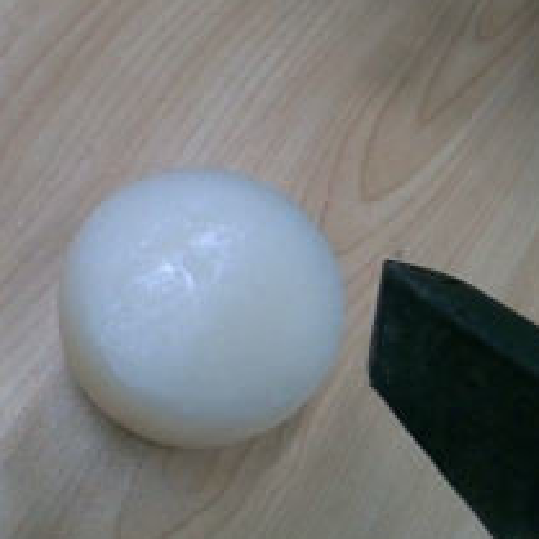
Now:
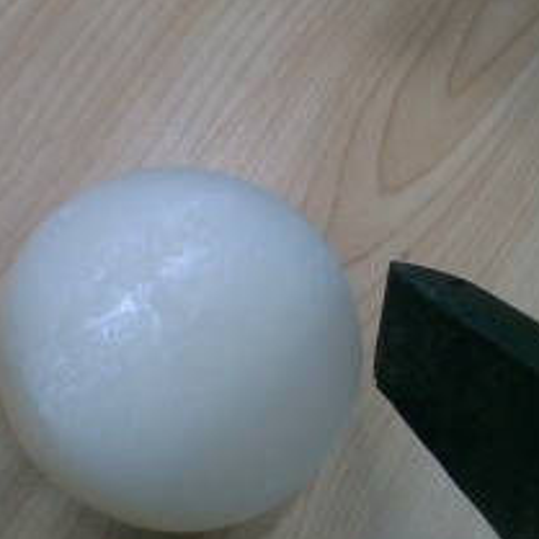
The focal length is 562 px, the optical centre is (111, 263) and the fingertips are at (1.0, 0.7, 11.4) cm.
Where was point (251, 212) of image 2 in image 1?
[261, 201]
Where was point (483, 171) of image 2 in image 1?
[447, 185]
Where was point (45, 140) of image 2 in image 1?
[87, 152]
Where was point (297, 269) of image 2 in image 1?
[296, 242]
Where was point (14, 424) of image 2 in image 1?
[76, 358]
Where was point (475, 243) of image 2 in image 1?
[440, 242]
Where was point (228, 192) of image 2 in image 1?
[242, 185]
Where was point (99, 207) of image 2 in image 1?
[141, 196]
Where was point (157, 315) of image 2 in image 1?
[188, 275]
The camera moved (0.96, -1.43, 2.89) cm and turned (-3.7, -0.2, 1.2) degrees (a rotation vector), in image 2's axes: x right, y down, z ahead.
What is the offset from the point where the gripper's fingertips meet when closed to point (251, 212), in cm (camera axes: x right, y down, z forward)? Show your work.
Same point in image 1: (261, 201)
Lens distortion: small
With the camera's turn undone = (261, 201) rotated by (3.7, 0.2, -1.2) degrees = (263, 161)
Parallax in y = 161 - 212 = -51 px
Pixels from centre = 161 - 263 = -102 px
Depth = (focal length * move down - pixels from centre * move ahead) / parallax = (562 * (-1.43) - (-102) * 2.89) / (-51) = (-803.66 - (-294.78)) / (-51) = -508.88 / (-51) = 10.0 cm
Right of the camera = (x - centre x) * depth / focal length = (251 - 111) * 10.0 / 562 = 2.5 cm
Down from the camera = (y - centre y) * depth / focal length = (212 - 263) * 10.0 / 562 = -0.9 cm
From the fingertips = (right, down, depth) - fingertips = (2.5, -0.9, 10.0) - (1.0, 0.7, 11.4) = (1.5, -1.6, -1.4) cm
Between the fingers? no
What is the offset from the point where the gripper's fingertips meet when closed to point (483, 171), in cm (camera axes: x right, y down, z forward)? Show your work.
Same point in image 1: (447, 185)
Lens distortion: small
With the camera's turn undone = (447, 185) rotated by (3.7, 0.2, -1.2) degrees = (451, 140)
Parallax in x = 451 - 483 = -32 px
Pixels from centre = 451 - 111 = 340 px
Depth = (focal length * move right - pixels from centre * move ahead) / parallax = (562 * 0.96 - 340 * 2.89) / (-32) = (539.52 - 982.6) / (-32) = -443.08 / (-32) = 13.8 cm
Right of the camera = (x - centre x) * depth / focal length = (483 - 111) * 13.8 / 562 = 9.1 cm
Down from the camera = (y - centre y) * depth / focal length = (171 - 263) * 13.8 / 562 = -2.3 cm
From the fingertips = (right, down, depth) - fingertips = (9.1, -2.3, 13.8) - (1.0, 0.7, 11.4) = (8.1, -3.0, 2.4) cm
Between the fingers? no
